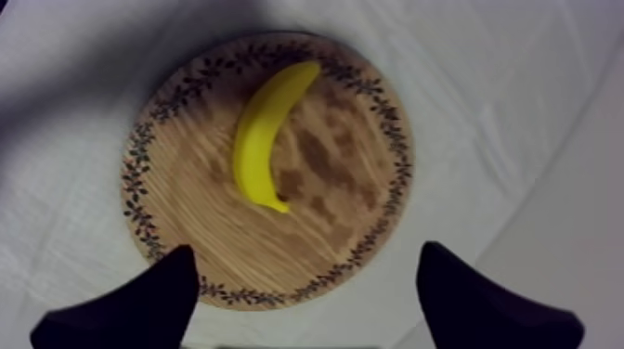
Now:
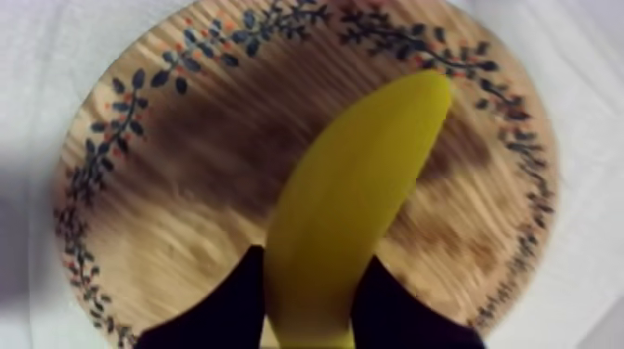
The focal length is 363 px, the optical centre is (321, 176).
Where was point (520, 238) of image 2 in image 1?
[391, 190]
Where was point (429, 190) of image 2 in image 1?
[341, 149]
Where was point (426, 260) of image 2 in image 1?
[336, 193]
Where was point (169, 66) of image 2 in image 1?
[236, 61]
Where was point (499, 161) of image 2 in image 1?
[380, 140]
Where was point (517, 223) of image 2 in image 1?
[390, 180]
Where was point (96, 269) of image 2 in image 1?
[146, 169]
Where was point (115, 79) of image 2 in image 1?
[207, 60]
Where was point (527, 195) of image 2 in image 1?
[395, 163]
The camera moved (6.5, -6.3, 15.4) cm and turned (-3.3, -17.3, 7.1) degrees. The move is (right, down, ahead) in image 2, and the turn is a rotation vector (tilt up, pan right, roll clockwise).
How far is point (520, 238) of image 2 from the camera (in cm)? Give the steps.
Same point in image 1: (391, 190)
Lens distortion: too large to triangulate
Depth by eye ≈ 20.1 cm
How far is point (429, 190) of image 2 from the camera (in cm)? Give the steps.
Same point in image 1: (341, 149)
Lens distortion: small
Without the rotation = (341, 149) rotated by (3.3, 17.3, -7.1) degrees = (451, 116)
Disparity in y = 116 − 190 = -74 px
Pixels from centre = 116 − 176 = -60 px
Depth = (focal length × move down − pixels from centre × move ahead) ÷ disparity = (363 × (-6.3) − (-60) × 15.4) ÷ (-74) = (-2286.9 − (-924)) ÷ (-74) = -1362.9 ÷ (-74) = 18.4 cm
